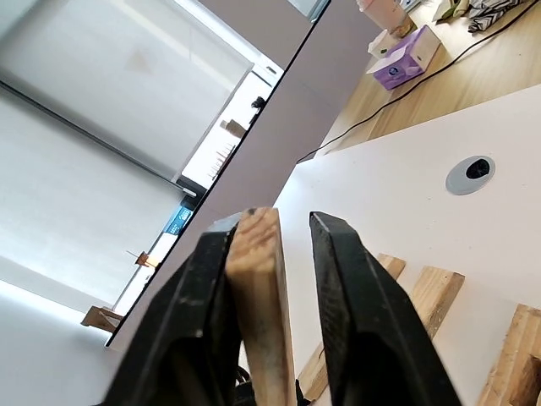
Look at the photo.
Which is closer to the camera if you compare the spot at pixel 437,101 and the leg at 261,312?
the leg at 261,312
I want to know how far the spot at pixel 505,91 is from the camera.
356 mm
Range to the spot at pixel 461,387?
212 mm
